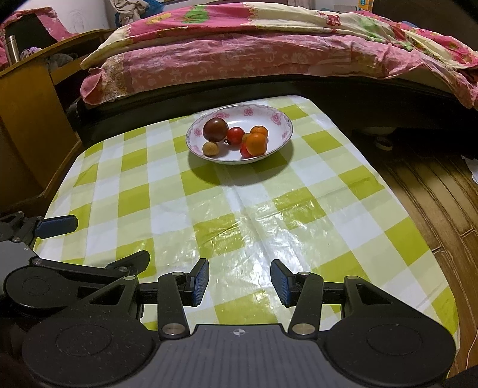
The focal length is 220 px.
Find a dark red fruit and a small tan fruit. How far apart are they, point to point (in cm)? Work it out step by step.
Dark red fruit: pixel (215, 129), depth ≈ 33.0 cm
Small tan fruit: pixel (211, 148), depth ≈ 33.4 cm
Gap in the image plane ≈ 3.2 cm
Depth gap = 33.4 − 33.0 = 0.4 cm
Total distance = √(gap in the image plane² + depth gap²) = √(3.2² + 0.4²) = 3.2 cm
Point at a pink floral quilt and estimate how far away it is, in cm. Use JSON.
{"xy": [254, 54], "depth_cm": 39.5}
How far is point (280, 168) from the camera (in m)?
0.328
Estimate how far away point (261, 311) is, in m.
0.202
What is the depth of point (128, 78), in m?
0.388
